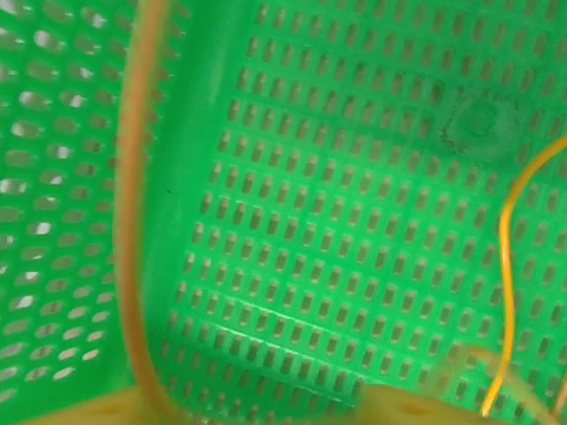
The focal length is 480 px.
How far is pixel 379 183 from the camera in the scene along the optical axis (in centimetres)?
16.8

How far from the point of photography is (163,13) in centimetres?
14.3

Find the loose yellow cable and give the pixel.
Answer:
(128,176)

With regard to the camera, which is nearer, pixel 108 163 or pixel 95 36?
pixel 95 36

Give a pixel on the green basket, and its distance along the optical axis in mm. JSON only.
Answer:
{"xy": [355, 236], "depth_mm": 169}

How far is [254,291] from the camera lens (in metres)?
0.174

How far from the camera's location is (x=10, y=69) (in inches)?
4.03

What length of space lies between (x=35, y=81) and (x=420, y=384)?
5.99 inches

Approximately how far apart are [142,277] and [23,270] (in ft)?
0.173

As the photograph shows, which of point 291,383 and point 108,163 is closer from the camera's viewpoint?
point 108,163

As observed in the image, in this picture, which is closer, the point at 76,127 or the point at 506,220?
the point at 76,127

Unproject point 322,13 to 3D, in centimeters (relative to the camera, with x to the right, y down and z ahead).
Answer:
(1.3, -7.0, 16.9)

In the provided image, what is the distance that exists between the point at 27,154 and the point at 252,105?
82 mm

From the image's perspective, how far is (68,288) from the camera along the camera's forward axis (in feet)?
0.458

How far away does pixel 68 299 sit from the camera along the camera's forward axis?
0.462ft

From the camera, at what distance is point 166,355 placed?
0.583ft

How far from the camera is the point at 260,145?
17.2cm

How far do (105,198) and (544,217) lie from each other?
0.470 feet

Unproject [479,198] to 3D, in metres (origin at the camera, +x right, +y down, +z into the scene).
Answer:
(0.066, -0.005, 0.163)
